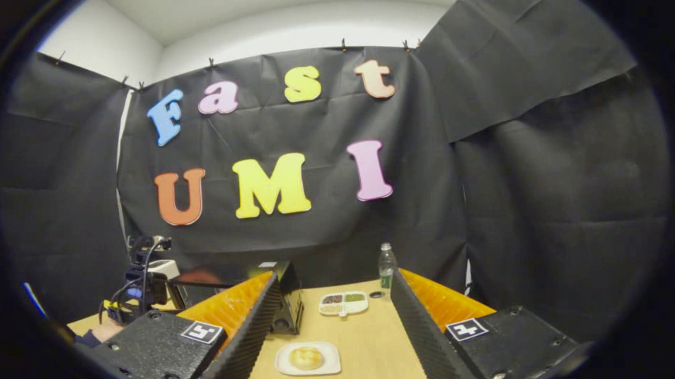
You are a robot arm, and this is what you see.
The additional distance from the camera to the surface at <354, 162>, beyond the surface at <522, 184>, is 441 millimeters.
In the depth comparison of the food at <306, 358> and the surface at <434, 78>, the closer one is the food at <306, 358>.
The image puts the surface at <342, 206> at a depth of 998 millimeters.
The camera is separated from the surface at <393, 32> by 1282 millimeters.
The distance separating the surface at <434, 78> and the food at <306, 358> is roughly 1459 millimeters.
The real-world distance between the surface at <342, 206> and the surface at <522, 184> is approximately 745 millimeters.
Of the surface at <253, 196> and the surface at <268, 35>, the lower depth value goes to the surface at <253, 196>.
